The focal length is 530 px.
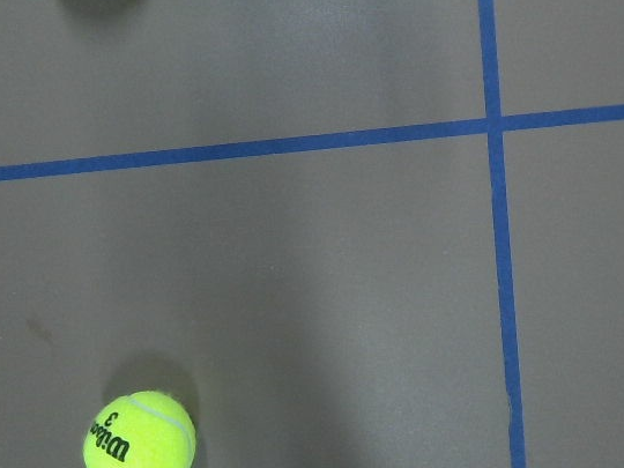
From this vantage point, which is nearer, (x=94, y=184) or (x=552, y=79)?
(x=552, y=79)

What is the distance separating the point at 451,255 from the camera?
0.36 metres

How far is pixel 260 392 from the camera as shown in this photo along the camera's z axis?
374 millimetres

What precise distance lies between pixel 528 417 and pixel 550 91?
0.22 m

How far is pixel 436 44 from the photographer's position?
0.36 meters

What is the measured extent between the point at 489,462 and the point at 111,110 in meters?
0.36

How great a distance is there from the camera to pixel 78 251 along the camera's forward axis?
380 mm

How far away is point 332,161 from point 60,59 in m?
0.20

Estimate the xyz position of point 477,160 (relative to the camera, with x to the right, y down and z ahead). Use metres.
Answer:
(0.112, -0.050, 0.358)

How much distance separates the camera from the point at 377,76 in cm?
36.1

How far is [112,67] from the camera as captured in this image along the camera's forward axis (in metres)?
0.37

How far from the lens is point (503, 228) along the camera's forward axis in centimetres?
35.8

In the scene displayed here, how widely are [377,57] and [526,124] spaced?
0.11 metres

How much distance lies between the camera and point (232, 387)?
1.231 ft

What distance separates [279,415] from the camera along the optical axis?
37.4cm

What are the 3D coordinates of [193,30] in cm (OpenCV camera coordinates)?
(-8.1, -13.9, 36.9)

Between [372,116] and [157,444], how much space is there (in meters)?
0.25

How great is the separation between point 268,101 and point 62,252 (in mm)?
181

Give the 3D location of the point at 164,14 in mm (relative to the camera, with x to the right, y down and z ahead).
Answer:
(-101, -151, 370)
